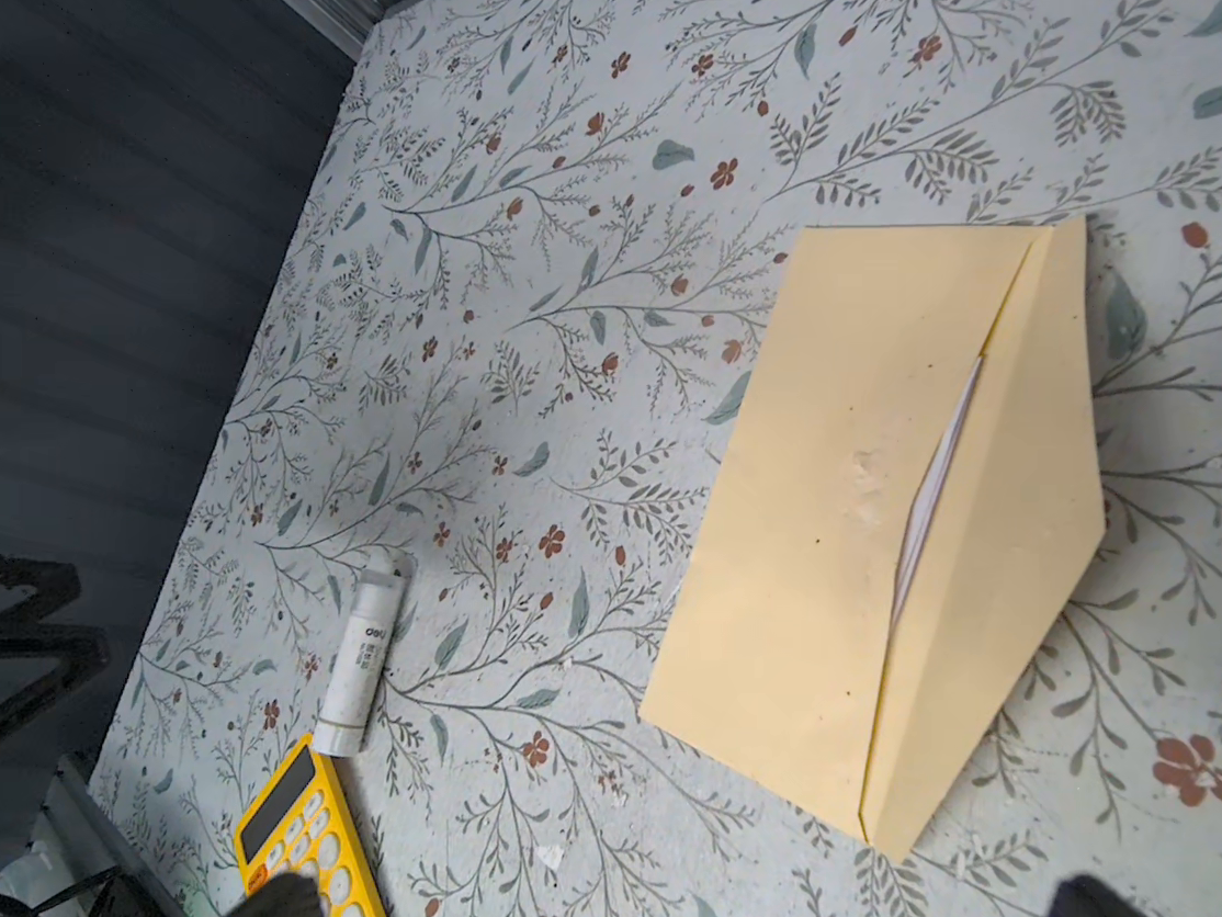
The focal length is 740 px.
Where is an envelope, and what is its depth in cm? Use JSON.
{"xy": [836, 690], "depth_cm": 27.0}
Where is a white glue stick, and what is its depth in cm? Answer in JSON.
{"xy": [368, 631], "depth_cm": 41.9}
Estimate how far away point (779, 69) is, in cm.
38.5
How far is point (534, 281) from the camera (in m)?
0.456
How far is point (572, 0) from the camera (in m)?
0.526
